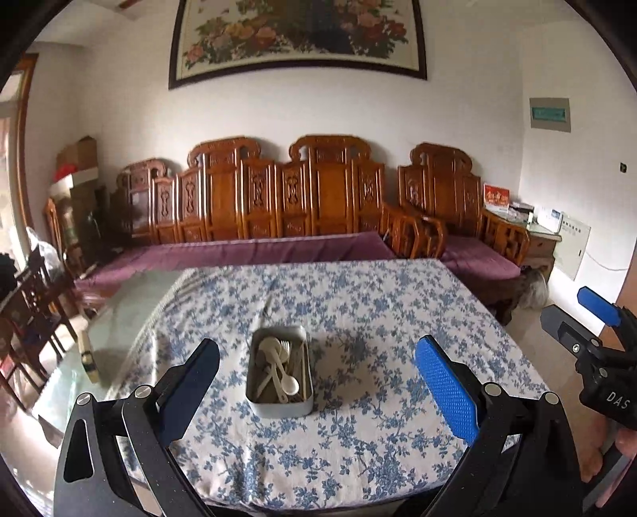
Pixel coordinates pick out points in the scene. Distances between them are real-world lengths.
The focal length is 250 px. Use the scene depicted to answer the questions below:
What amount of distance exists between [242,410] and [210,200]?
140.4 cm

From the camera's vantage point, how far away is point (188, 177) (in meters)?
1.41

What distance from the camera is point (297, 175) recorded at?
1449 mm

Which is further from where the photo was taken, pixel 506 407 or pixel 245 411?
pixel 245 411

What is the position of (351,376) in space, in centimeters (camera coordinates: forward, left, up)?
(48.0, -7.0, -22.3)

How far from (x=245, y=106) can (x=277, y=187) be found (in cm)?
61.7

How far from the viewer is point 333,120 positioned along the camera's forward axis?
1.36 m

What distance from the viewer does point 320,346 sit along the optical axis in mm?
562

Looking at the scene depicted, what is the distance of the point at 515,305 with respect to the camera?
1.18 metres

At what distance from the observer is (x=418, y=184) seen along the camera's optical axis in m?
1.49

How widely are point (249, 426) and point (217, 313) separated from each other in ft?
1.25

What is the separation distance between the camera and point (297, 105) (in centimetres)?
130.6

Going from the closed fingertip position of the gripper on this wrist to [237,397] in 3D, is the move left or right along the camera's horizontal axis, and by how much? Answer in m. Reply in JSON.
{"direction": "left", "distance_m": 0.161}

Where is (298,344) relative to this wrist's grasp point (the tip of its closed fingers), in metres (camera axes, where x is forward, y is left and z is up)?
(0.429, 0.046, -0.140)

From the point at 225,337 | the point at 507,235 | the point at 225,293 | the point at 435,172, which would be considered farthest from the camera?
the point at 435,172

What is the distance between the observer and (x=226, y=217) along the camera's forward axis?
1489mm

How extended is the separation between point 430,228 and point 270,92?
1289 millimetres

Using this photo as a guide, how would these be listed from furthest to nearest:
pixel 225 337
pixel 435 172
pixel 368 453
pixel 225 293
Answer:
pixel 435 172, pixel 225 293, pixel 225 337, pixel 368 453

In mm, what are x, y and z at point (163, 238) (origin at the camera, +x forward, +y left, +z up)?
(1491, 1103, 231)

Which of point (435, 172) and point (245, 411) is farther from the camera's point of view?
point (435, 172)

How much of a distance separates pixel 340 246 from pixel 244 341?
2.993ft

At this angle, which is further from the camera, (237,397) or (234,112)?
(234,112)

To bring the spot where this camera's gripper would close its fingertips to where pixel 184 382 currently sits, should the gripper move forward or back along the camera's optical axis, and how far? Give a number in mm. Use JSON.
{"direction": "back", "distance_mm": 53}

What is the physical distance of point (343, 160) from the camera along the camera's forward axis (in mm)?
1430

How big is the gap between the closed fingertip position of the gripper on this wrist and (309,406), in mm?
330

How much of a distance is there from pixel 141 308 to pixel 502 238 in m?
1.95

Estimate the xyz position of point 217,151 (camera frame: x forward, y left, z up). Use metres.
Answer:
(1.364, 0.655, 0.775)
